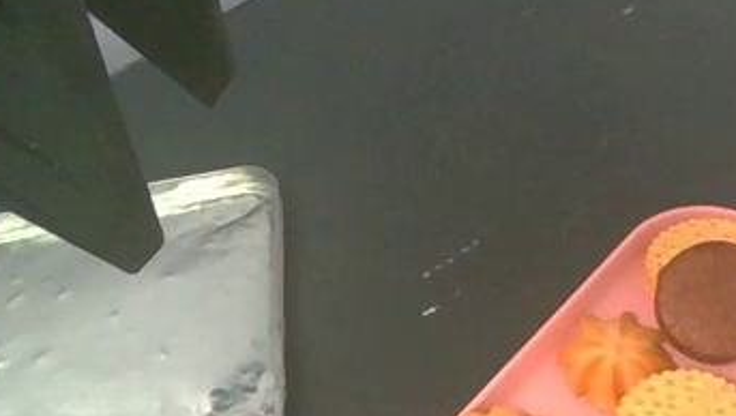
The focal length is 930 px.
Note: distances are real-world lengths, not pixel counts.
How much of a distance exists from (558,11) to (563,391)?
0.26 m

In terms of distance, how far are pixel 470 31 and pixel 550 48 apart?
1.96 inches

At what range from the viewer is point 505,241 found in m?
0.40

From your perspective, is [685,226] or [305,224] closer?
[685,226]

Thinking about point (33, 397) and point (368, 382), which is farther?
point (33, 397)

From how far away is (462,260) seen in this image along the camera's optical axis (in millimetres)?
400

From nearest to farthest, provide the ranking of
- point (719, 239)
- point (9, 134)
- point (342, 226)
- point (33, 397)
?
1. point (9, 134)
2. point (719, 239)
3. point (33, 397)
4. point (342, 226)

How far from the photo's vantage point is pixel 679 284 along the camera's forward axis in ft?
1.08

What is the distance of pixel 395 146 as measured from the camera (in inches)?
18.33

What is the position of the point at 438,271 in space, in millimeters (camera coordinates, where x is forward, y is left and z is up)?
(399, -31, -28)

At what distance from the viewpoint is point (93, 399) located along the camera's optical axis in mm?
384

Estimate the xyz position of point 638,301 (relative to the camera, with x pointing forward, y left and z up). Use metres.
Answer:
(0.358, -0.107, -0.037)

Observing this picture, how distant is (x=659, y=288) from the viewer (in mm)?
331

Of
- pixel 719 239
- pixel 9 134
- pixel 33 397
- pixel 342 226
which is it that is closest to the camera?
pixel 9 134

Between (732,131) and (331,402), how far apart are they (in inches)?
8.79

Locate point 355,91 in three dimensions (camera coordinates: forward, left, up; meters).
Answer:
(0.507, 0.005, 0.062)

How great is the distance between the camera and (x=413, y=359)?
1.203 ft

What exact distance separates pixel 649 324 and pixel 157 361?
0.660 ft

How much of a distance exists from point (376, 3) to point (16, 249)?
0.815 feet

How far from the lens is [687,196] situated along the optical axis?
399 mm

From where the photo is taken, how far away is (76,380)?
0.39 meters

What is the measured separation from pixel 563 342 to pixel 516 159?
0.12 m
